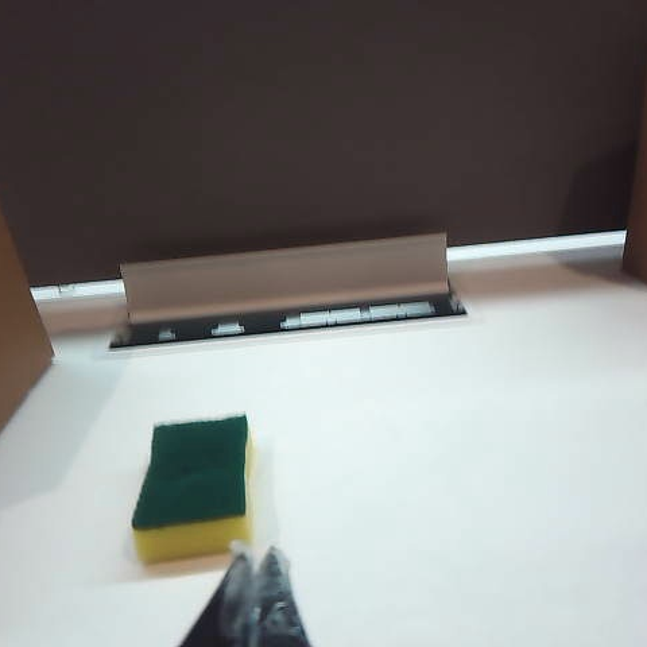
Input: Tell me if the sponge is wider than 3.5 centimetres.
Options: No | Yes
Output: Yes
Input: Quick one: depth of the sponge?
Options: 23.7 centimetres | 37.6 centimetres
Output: 37.6 centimetres
